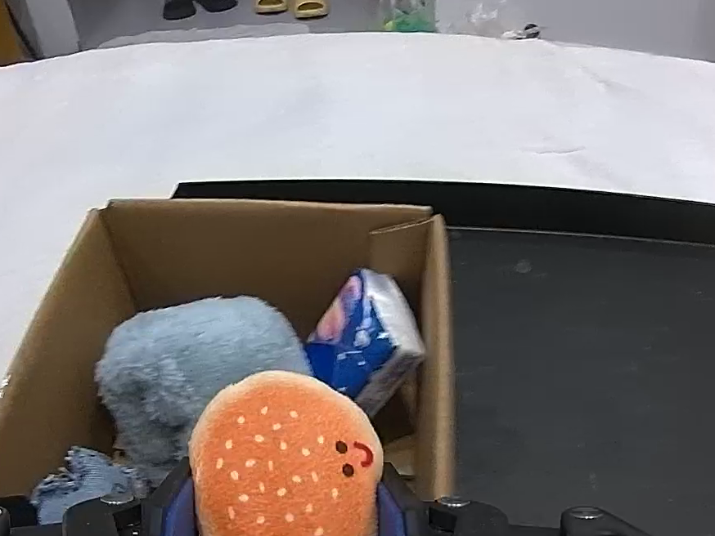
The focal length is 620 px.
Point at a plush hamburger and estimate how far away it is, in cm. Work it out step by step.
Pixel: (284, 491)
Edge pixels: (194, 493), (377, 493)
Apparent span = 377 - 194 = 183 px
Physical span: about 3.7 cm
Depth = focal length * physical span / apparent span = 620 * 3.7 / 183 = 12.5 cm
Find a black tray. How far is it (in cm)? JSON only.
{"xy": [640, 401], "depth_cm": 27.5}
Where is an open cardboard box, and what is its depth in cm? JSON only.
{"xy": [42, 352], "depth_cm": 21.9}
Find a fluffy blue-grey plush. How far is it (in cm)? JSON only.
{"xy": [182, 377], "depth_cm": 21.4}
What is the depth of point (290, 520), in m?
0.115
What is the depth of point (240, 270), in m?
0.273
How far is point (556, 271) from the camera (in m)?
0.335
